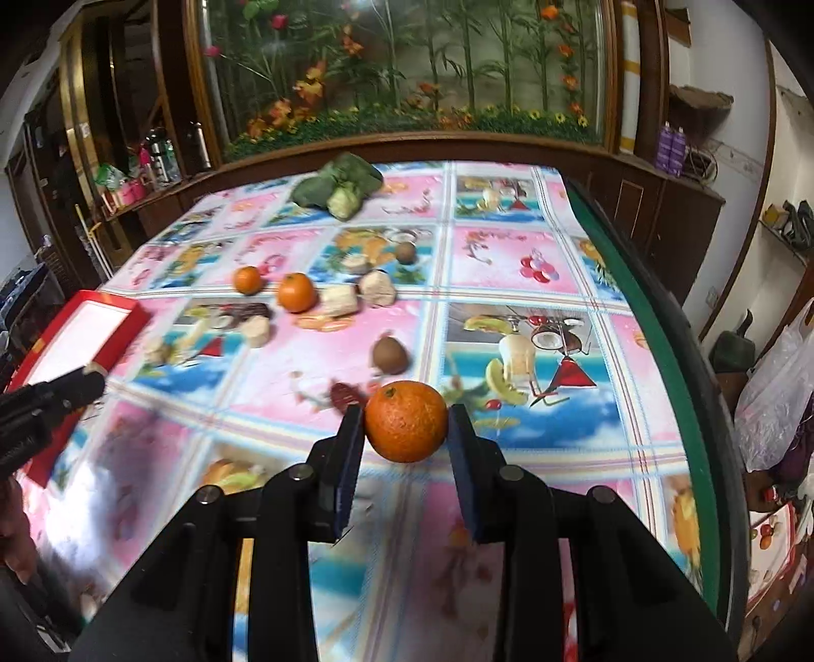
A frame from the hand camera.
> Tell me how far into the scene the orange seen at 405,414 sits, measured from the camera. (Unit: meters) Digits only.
0.113
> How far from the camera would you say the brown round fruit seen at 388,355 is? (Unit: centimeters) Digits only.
19.8
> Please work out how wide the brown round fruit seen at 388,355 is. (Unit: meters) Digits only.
0.026
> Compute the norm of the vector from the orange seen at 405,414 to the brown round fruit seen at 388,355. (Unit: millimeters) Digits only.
88
